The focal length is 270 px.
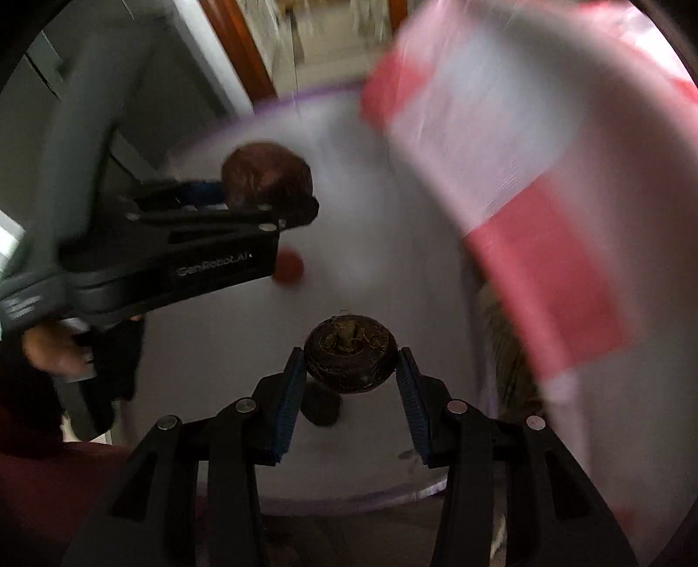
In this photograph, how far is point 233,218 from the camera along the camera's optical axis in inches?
4.13

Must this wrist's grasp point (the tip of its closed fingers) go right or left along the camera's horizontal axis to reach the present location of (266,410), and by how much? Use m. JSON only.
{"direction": "left", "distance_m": 0.028}

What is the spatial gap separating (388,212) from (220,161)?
202mm

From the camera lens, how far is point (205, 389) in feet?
0.78

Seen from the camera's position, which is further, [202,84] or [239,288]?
[202,84]

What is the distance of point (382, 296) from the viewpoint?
0.24 metres

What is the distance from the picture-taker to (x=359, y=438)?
0.612 feet

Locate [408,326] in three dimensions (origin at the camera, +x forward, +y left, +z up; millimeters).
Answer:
(230, -50, -33)

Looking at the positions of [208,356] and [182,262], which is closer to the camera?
[182,262]

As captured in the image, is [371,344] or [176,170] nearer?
[371,344]

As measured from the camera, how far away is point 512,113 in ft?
0.20

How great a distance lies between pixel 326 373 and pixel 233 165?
0.13m

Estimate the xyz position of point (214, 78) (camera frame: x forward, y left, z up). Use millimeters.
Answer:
(881, 669, 1033)

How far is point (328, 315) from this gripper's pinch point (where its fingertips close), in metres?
0.12

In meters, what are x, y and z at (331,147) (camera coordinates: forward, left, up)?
(0.272, 0.023, 0.160)

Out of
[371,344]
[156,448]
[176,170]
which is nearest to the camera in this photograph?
[156,448]

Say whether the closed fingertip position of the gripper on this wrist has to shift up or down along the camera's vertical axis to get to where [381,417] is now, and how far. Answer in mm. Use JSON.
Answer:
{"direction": "down", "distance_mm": 64}

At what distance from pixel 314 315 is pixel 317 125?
0.648 ft

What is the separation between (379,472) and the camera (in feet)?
0.55

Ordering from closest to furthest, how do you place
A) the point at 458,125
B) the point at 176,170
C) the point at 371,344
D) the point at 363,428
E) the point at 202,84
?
the point at 458,125
the point at 371,344
the point at 363,428
the point at 176,170
the point at 202,84

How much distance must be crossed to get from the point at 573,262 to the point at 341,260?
21.9 cm

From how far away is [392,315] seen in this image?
237 millimetres

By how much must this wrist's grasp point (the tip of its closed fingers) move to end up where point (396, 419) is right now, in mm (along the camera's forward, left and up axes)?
(62, -34, -65)

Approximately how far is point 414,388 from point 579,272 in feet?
0.23

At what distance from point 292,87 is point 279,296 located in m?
1.48

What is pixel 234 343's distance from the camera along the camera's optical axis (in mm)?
255

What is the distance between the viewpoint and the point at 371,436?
0.19 m
